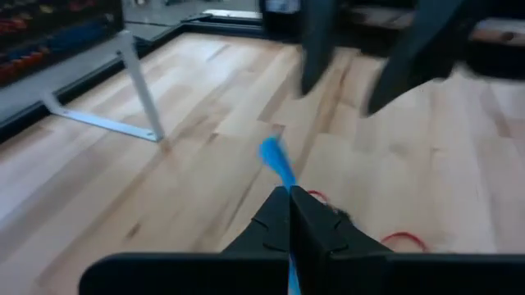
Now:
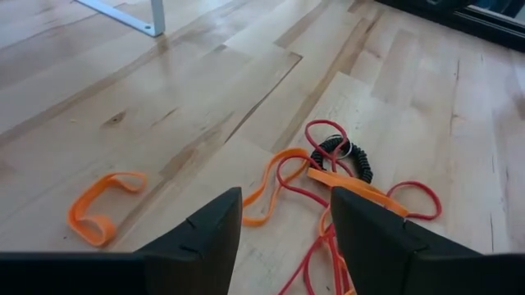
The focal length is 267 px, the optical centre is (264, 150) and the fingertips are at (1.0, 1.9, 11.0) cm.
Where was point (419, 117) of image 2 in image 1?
[398, 160]
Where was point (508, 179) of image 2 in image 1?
[494, 206]
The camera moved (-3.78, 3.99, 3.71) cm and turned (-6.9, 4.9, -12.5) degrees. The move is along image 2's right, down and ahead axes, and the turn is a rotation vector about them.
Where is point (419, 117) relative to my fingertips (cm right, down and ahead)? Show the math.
Match in image 1: (398, 160)
Lens distortion: small
Without the rotation = (398, 160) rotated by (6.9, -4.9, 12.5) degrees = (369, 153)
Shift in x = 369 − 419 = -50 px
Pixels from centre = 369 − 264 = 105 px
Depth = (focal length × move right − pixels from centre × move ahead) ÷ shift = (267 × (-3.78) − 105 × 3.71) ÷ (-50) = (-1009.26 − 389.55) ÷ (-50) = -1398.81 ÷ (-50) = 28.0 cm
Right of the camera ≈ 16.4 cm
Down from the camera ≈ -3.5 cm
Offset = (right, down, depth) − fingertips = (16.4, -3.5, 28.0) − (1.0, 1.9, 11.0) = (15.4, -5.4, 17.0) cm
Would the fingertips close on that exact spot? no
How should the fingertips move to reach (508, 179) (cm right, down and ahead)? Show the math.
Match in image 1: (494, 206)
Lens distortion: small
Without the rotation = (494, 206) rotated by (6.9, -4.9, 12.5) degrees = (439, 212)
Shift in x = 439 − 508 = -69 px
Pixels from centre = 439 − 264 = 175 px
Depth = (focal length × move right − pixels from centre × move ahead) ÷ shift = (267 × (-3.78) − 175 × 3.71) ÷ (-69) = (-1009.26 − 649.25) ÷ (-69) = -1658.51 ÷ (-69) = 24.0 cm
Right of the camera ≈ 22.2 cm
Down from the camera ≈ 2.7 cm
Offset = (right, down, depth) − fingertips = (22.2, 2.7, 24.0) − (1.0, 1.9, 11.0) = (21.2, 0.8, 13.0) cm
Would the fingertips close on that exact spot? no
